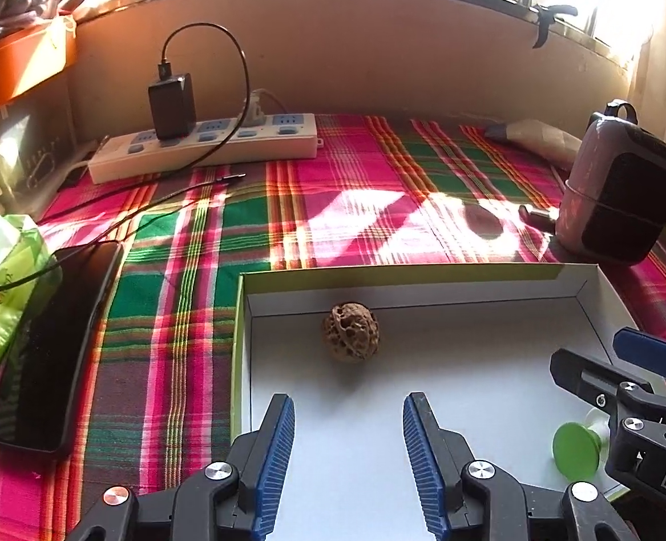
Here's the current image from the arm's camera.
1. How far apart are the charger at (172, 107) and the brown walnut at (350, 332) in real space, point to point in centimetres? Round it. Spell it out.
twenty-nine centimetres
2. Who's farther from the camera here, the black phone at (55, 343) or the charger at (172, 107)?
the charger
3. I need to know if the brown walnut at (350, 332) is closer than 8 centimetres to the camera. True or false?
false
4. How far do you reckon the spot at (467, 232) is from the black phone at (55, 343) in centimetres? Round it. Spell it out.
thirty-one centimetres
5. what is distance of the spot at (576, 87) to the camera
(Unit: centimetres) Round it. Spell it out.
forty-two centimetres
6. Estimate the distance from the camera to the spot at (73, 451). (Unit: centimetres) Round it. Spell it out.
thirteen centimetres
